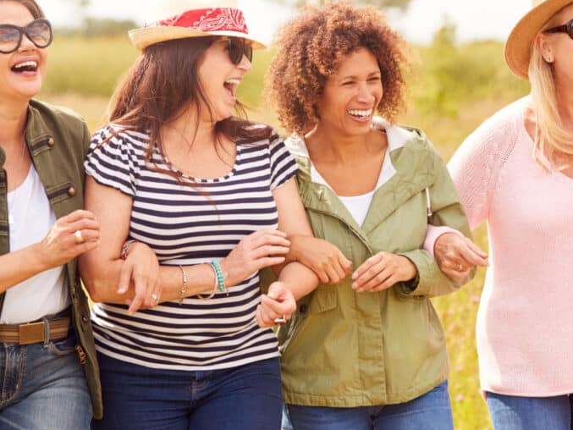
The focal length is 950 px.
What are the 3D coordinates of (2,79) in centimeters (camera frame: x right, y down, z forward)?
(-91, -43, 308)

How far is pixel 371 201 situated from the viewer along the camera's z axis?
3.49 metres

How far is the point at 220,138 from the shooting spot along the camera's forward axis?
11.3 ft

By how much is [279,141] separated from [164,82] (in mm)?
469

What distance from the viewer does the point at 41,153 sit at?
126 inches

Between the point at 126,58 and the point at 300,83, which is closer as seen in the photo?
the point at 300,83

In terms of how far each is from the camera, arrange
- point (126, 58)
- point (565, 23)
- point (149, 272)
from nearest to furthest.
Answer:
point (149, 272), point (565, 23), point (126, 58)

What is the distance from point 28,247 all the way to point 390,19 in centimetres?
174

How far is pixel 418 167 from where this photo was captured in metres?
3.55

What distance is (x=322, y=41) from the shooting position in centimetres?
361

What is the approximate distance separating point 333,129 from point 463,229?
0.63m

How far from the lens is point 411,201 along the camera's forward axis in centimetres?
352

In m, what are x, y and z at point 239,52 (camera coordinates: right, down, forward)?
(-0.17, -0.58, 3.41)

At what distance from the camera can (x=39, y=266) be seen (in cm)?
290

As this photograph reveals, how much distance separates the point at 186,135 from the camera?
3404mm

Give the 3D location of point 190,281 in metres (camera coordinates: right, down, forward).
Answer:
(-0.32, 0.22, 3.14)

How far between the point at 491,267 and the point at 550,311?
31 cm

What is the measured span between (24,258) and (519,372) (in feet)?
6.12

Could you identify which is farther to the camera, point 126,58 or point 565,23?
point 126,58

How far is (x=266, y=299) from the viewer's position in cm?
311

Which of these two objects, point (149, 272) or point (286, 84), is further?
point (286, 84)

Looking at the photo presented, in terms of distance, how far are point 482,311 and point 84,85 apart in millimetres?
29823

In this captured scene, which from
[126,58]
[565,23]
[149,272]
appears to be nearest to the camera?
[149,272]
